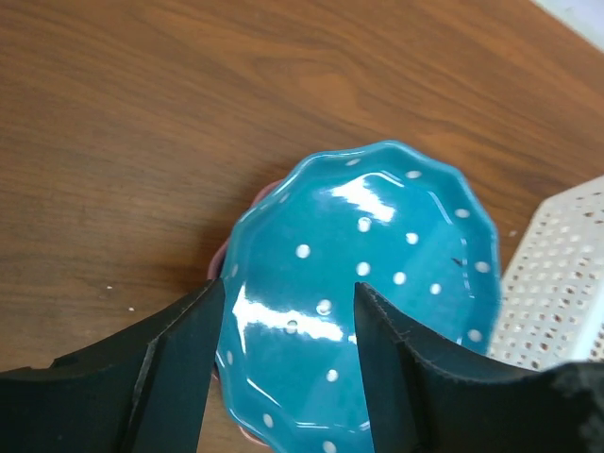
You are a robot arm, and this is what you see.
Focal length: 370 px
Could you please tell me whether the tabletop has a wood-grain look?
Yes, it does.

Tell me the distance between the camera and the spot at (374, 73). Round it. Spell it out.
twenty-six centimetres

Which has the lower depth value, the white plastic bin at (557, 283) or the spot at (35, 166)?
the spot at (35, 166)

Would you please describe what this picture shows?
A black two-fingered gripper is positioned over a shiny blue plate with white dots, which sits on a pinkish dish on a brown wood-grain surface beside a white perforated container.

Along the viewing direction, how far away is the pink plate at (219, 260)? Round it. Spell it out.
nineteen centimetres

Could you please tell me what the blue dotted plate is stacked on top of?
A pinkish plate or dish.

